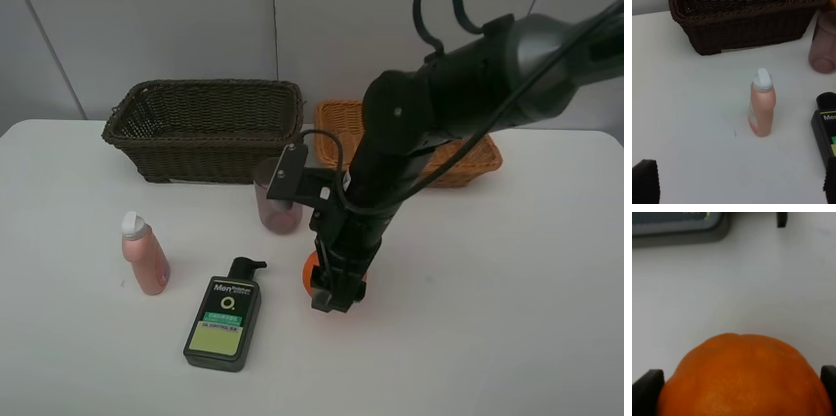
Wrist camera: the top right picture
**Would a 27 centimeters advance of the TCP along its approach vector fall short of the dark basket at x=744, y=25? (yes/no)**
yes

**Would the tool's pointing direction hit within 4 centimeters of the pink bottle at x=761, y=106? (yes/no)**
no

**With 10 centimeters more along my pointing direction, would I still be short of the pink bottle at x=761, y=106? (yes/no)**
yes

**Which side of the fingers is the cup at x=831, y=42 on, and how far over (cm)?**
15.9 centimeters right

**How far across, left or right, is the dark basket at x=744, y=25 from the jaws (cm)?**
1.8 centimeters right

**Would a 83 centimeters advance of the TCP along its approach vector fall short of the cup at x=831, y=42? (yes/no)**
no

